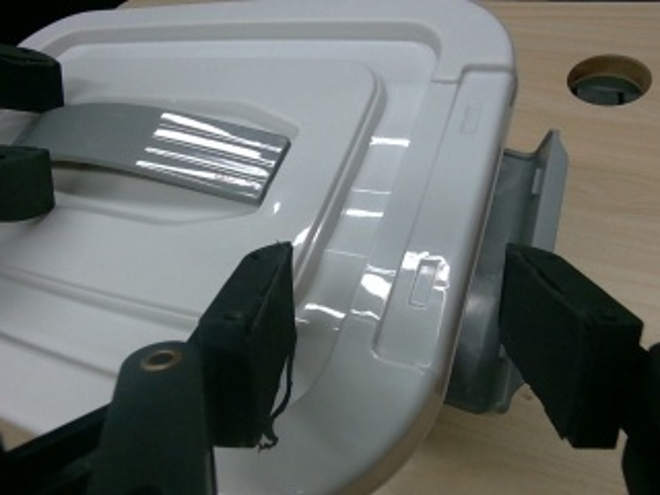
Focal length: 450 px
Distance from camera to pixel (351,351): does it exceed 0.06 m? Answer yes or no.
yes
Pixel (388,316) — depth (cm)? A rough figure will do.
9
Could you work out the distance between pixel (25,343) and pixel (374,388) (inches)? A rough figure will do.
4
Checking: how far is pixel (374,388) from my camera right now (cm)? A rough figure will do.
9
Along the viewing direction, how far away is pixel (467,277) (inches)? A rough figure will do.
4
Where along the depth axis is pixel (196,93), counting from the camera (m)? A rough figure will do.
0.18
